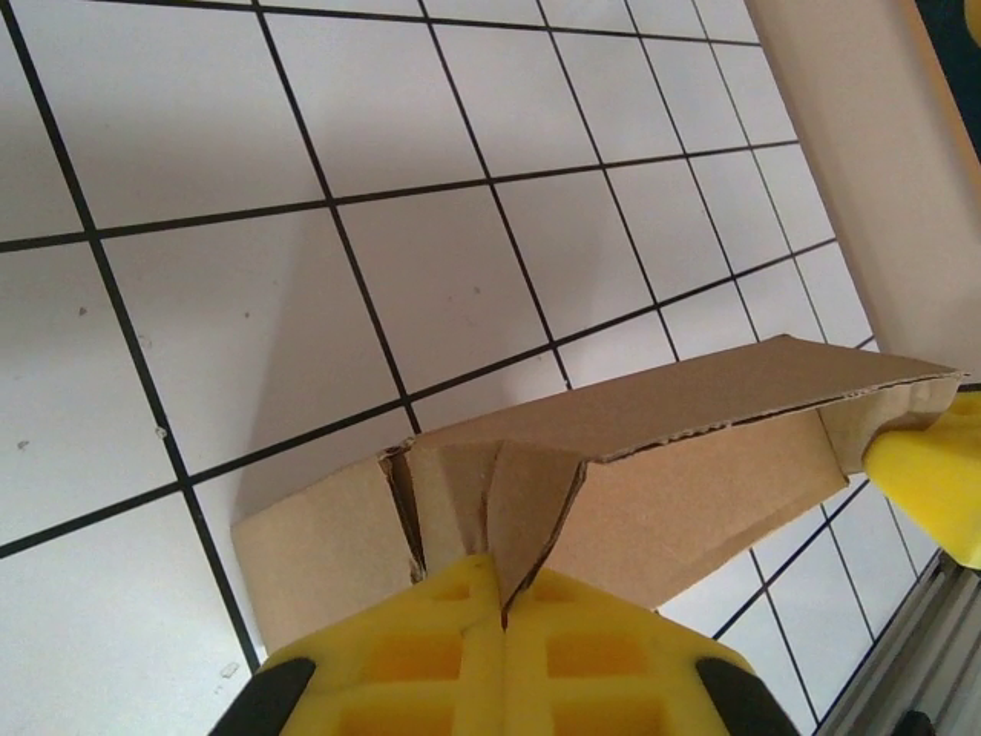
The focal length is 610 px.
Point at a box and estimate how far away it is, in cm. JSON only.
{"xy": [560, 489], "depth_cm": 8.0}
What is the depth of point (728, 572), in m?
0.38
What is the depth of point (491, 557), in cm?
8.9
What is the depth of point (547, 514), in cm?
8.0
